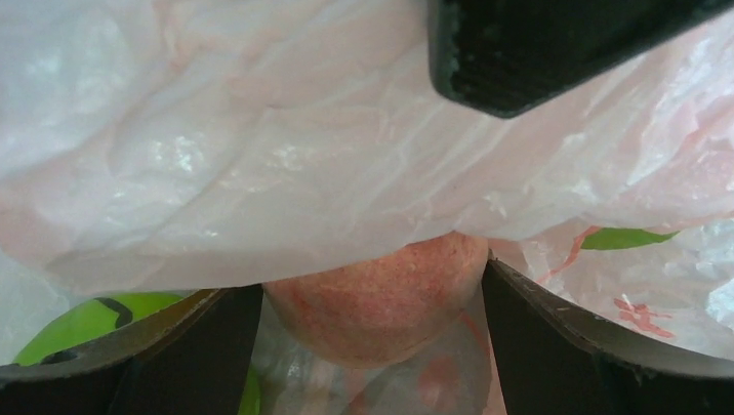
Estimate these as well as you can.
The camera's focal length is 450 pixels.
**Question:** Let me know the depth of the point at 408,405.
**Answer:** 6.6 inches or so.

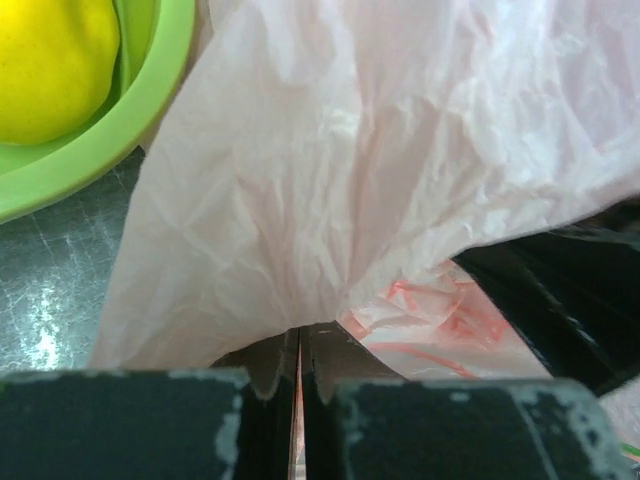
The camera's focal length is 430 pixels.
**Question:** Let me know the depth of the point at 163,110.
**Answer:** 4.1 inches or so.

